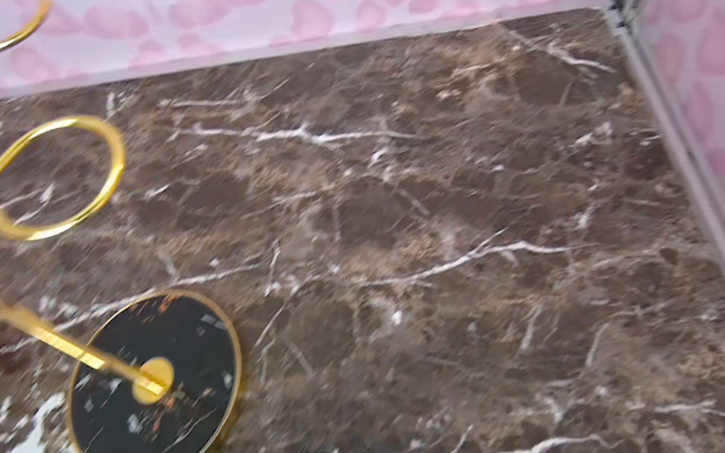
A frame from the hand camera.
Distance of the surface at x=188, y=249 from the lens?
About 0.513 m

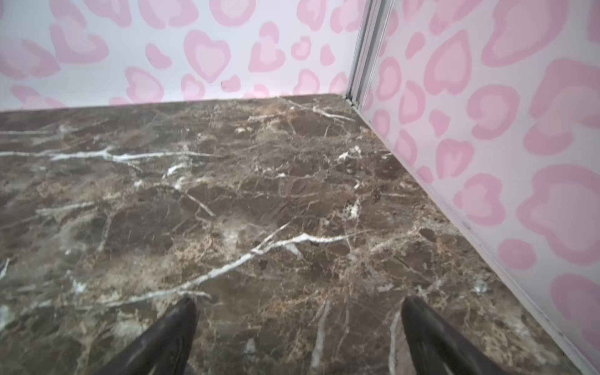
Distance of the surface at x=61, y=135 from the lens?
About 0.276 m

